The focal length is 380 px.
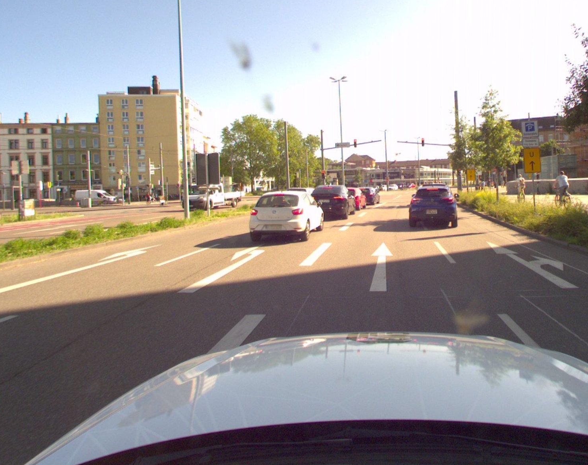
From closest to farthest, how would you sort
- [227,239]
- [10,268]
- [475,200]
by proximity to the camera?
[10,268]
[227,239]
[475,200]

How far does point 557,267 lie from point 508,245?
2.70 meters

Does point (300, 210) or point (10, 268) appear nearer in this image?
point (10, 268)

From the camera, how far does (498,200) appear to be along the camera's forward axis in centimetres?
1772

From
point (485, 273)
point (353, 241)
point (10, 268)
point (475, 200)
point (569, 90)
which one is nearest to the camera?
point (485, 273)

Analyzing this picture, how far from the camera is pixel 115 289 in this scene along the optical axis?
6817 mm

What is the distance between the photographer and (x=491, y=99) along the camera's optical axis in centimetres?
1738

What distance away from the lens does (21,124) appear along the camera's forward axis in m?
90.0

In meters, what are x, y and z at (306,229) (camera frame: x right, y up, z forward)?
(0.44, 0.10, 11.33)

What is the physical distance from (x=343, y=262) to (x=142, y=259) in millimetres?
4562

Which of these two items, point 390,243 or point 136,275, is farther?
point 390,243

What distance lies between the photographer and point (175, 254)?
33.0 feet

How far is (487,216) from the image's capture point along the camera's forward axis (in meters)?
15.9

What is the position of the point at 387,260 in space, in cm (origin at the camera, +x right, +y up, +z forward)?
(197, -58, 786)

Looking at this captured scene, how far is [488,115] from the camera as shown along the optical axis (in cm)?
1746

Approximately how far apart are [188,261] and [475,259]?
6042 millimetres

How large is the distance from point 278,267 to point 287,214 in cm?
342

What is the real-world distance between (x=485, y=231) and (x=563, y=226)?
278 centimetres

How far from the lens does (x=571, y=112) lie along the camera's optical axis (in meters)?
7.46

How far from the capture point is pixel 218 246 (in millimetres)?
11069

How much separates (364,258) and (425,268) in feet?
5.24

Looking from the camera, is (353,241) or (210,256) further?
(353,241)

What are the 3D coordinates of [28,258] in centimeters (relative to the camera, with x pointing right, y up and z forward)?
(-553, -48, 979)
